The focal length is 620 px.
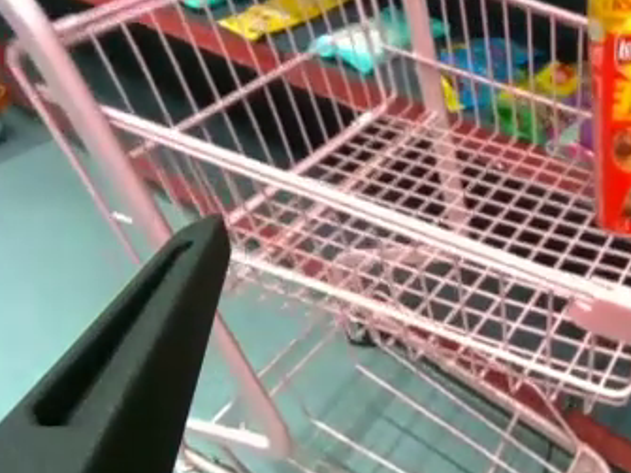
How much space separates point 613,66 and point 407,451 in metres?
0.778

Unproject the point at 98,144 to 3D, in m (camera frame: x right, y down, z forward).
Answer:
(-0.150, -0.065, 0.477)

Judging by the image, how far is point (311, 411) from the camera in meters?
1.118

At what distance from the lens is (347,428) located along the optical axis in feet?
3.538

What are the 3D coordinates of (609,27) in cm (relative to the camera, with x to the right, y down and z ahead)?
(20.4, -14.6, 40.5)

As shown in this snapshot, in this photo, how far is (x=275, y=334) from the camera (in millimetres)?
1242

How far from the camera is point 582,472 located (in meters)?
0.863

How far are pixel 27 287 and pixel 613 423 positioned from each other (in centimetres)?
126.6

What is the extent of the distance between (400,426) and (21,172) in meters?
1.294

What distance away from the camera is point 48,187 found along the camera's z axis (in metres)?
1.753

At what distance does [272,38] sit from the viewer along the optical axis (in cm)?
108.1

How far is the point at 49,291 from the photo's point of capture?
148.2cm

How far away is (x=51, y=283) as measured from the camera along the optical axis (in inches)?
58.90

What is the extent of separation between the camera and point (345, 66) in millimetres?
975

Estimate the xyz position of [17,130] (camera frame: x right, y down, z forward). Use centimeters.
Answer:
(-83.3, -29.8, 195.9)
